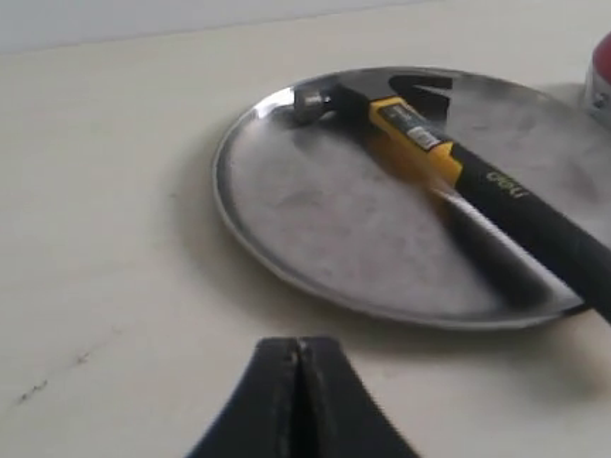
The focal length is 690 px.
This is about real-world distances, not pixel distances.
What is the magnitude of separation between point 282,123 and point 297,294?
0.518ft

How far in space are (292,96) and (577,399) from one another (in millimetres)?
272

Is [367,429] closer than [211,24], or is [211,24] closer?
[367,429]

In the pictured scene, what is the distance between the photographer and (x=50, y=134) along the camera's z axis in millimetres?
474

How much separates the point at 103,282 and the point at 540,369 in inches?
8.67

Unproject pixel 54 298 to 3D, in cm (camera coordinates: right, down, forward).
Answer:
(-12.8, 3.6, 35.5)

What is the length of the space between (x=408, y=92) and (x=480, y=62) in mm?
98

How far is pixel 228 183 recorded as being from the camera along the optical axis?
16.32 inches

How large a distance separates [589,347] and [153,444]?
20.4 cm

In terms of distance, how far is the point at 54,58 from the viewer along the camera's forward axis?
56.0 cm

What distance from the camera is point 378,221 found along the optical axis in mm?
402

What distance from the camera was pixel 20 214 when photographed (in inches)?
16.06

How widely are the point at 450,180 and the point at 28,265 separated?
240 mm

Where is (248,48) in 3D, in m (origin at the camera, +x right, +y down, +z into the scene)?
(-0.048, -0.151, 0.578)

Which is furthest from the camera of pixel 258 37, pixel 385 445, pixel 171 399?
pixel 258 37

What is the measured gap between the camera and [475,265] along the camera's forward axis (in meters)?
0.375

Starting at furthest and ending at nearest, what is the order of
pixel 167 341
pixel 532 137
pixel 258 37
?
pixel 258 37 → pixel 532 137 → pixel 167 341

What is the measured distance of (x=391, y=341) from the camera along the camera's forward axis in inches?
13.28

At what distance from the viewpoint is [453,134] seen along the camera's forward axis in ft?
1.553

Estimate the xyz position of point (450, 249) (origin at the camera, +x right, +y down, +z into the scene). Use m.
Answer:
(0.080, 0.011, 0.385)

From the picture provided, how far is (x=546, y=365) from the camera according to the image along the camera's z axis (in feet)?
1.073

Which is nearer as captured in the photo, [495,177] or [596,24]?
[495,177]

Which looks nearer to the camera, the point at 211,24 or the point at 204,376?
the point at 204,376
